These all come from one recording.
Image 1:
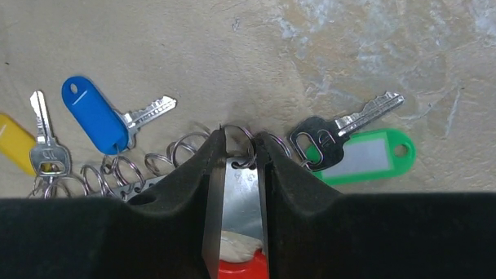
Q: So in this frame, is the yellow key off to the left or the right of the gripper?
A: Left.
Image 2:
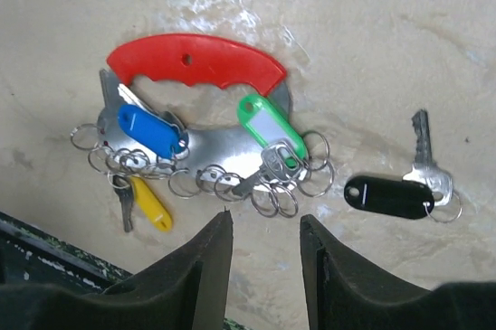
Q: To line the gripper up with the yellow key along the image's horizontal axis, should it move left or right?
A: Left.
